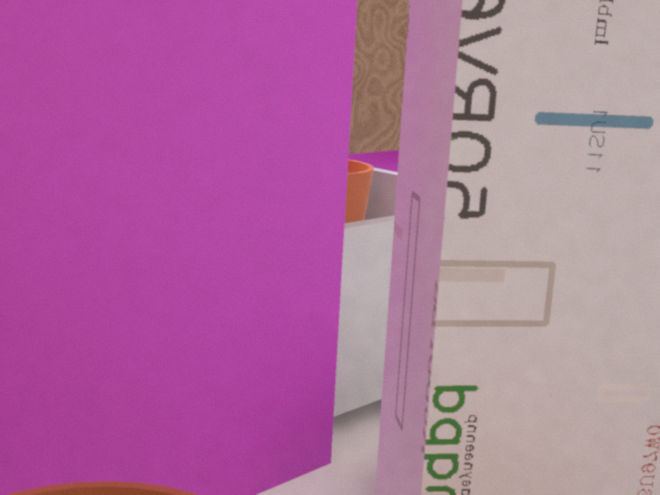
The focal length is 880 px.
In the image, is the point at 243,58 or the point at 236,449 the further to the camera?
the point at 236,449

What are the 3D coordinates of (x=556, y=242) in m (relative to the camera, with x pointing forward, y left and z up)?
(0.222, -0.057, 0.001)

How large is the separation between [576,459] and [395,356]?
60 millimetres

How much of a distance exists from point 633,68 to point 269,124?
16.8cm

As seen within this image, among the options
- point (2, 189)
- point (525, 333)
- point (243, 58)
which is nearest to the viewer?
point (525, 333)

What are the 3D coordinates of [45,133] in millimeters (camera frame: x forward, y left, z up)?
(284, 92, 37)

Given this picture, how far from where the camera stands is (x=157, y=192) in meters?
0.32

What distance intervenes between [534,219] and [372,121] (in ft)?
0.69

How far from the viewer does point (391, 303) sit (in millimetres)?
274

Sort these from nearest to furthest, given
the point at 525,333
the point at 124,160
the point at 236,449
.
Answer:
the point at 525,333 < the point at 124,160 < the point at 236,449

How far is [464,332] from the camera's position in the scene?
0.22m

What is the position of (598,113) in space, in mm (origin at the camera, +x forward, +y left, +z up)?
(215, -66, 33)

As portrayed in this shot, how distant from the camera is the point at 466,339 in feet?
0.74

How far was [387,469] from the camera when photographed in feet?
0.91

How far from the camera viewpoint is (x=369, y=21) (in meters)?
0.40

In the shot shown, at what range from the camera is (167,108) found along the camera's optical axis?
315mm

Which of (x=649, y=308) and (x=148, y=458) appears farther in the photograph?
(x=148, y=458)

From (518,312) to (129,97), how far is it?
15.6 cm

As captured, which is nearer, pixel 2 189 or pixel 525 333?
pixel 525 333

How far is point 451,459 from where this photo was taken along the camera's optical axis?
0.23m

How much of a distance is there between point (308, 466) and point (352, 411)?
0.244 feet

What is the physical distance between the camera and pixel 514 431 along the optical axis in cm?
23.3

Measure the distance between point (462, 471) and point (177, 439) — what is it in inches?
5.95
